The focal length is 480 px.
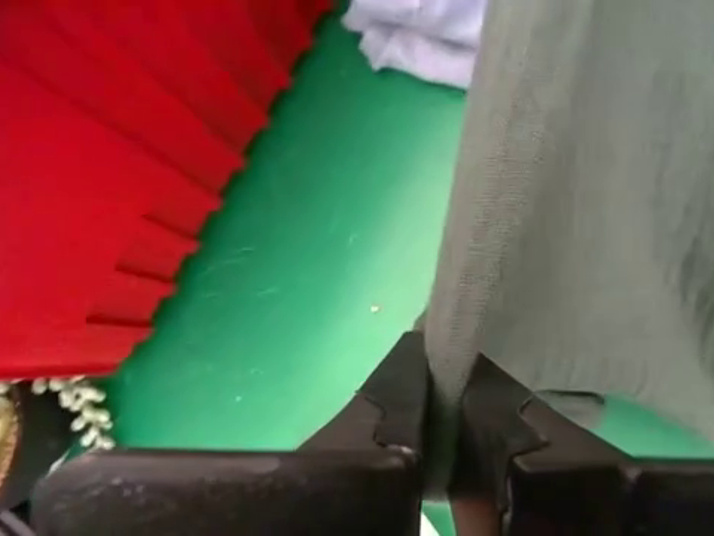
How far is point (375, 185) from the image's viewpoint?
0.308 meters

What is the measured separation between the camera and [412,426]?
0.210ft

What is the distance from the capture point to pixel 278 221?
0.321m

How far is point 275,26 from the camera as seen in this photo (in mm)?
293

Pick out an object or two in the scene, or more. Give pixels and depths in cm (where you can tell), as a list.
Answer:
- red bin wall (54, 194): 20.5 cm
- green cloth (634, 209)

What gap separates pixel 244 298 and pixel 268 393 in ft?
0.208

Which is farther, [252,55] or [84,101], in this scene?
[252,55]

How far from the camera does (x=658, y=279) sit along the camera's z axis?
0.728 ft

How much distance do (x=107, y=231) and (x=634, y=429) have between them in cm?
28.4

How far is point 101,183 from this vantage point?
22.6 centimetres

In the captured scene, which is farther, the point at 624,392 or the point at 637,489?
the point at 624,392

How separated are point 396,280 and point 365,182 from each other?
0.222ft

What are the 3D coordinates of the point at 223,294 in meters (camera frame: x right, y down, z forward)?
(-0.088, 0.017, 0.322)

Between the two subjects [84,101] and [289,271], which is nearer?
[84,101]

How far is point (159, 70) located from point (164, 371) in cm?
19.0

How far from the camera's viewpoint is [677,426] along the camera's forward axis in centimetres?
23.3

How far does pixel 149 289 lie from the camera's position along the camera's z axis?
0.297 m

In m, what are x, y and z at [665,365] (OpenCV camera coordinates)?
(0.150, 0.047, 0.228)
